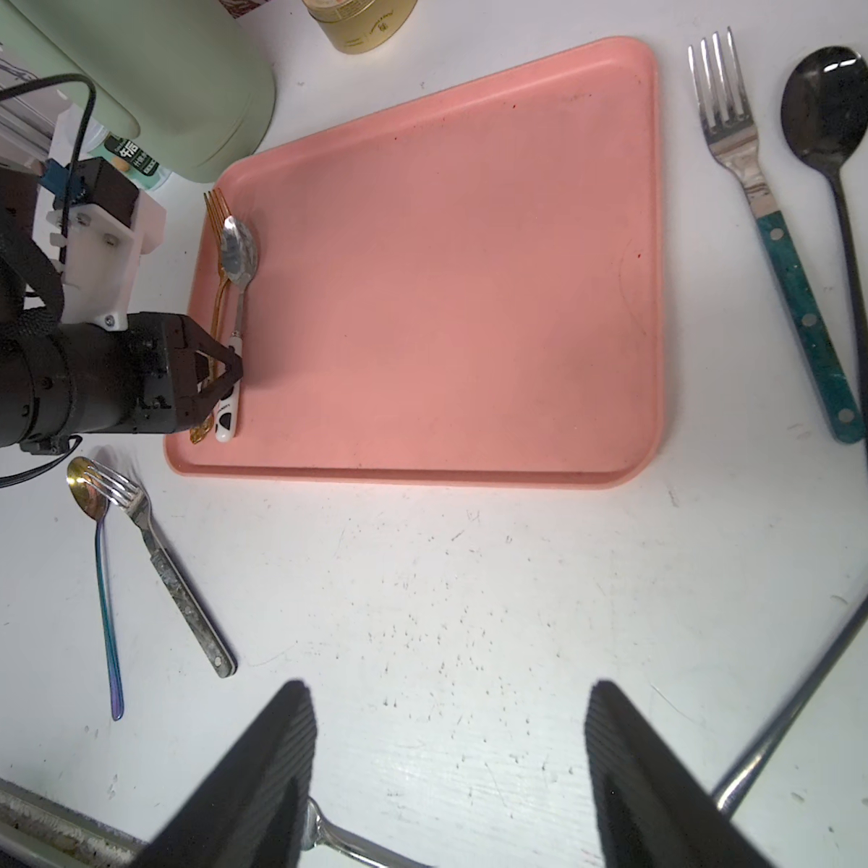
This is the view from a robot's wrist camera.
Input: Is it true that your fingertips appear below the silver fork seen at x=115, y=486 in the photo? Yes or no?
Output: yes
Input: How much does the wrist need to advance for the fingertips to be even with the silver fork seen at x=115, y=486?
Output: 29.4 cm
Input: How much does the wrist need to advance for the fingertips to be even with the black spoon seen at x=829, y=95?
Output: 23.0 cm
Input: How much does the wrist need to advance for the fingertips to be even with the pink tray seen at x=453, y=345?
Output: 24.9 cm
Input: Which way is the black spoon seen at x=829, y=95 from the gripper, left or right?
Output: right
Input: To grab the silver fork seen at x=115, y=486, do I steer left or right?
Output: left
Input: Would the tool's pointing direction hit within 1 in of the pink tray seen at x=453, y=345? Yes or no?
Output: yes
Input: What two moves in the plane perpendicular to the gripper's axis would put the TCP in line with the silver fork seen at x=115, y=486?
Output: left 29.2 cm / down 14.3 cm
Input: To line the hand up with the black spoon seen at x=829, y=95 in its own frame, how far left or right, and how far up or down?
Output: right 19.1 cm / up 11.9 cm
